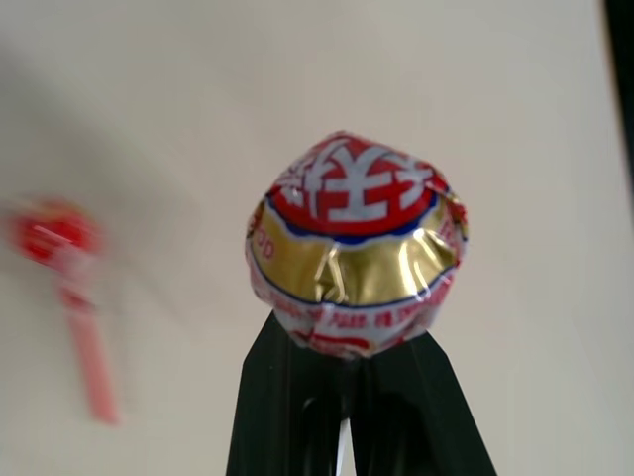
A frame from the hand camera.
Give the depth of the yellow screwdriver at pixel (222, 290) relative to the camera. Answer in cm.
No yellow screwdriver visible.
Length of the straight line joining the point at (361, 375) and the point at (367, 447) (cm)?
1.2
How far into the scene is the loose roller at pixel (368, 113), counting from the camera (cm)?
Not found.
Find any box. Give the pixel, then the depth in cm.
No box in this image.
